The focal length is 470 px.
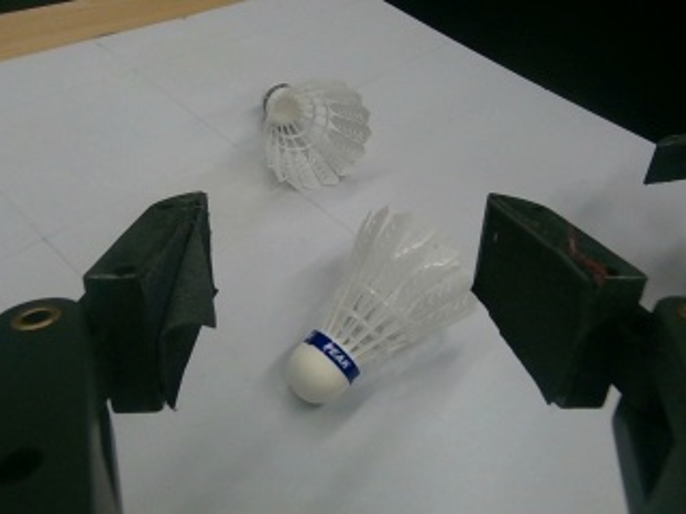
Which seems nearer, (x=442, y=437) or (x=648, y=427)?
(x=648, y=427)

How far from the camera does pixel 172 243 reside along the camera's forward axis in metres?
0.09

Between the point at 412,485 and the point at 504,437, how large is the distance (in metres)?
0.05

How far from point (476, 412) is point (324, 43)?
0.32 m

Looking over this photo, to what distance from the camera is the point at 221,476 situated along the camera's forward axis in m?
0.16

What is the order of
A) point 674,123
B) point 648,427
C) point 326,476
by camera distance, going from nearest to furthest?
1. point 648,427
2. point 326,476
3. point 674,123

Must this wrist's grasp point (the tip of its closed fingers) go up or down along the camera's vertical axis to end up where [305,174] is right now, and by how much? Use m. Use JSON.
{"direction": "up", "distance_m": 0.044}

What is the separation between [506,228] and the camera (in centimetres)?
9.7

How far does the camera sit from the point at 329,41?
394 mm

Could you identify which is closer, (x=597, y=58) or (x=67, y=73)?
(x=67, y=73)

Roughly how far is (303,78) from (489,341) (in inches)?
9.36

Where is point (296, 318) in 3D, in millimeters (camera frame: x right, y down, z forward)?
(-21, 28, 215)

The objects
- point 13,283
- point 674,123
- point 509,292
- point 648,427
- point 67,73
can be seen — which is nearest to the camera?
point 648,427

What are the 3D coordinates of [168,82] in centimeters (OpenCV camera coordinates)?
(-11.9, -11.9, 31.1)

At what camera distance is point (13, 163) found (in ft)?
0.77

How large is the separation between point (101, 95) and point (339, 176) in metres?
0.16

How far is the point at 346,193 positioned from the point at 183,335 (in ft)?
0.65

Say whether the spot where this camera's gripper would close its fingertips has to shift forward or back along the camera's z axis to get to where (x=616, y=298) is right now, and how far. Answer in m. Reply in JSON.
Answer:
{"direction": "back", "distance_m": 0.032}

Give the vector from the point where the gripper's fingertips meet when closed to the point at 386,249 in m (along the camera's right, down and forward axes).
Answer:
(0.017, 0.002, 0.079)

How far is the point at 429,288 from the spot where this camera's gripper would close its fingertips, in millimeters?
84

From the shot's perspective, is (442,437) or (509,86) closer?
(442,437)

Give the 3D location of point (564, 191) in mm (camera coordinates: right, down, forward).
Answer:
(152, -45, 325)

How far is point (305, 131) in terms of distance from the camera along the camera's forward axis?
0.28 m

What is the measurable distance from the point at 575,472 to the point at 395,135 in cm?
22.6

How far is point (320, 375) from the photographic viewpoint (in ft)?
0.58

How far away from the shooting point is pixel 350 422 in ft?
0.62

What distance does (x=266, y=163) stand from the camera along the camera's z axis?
280 millimetres
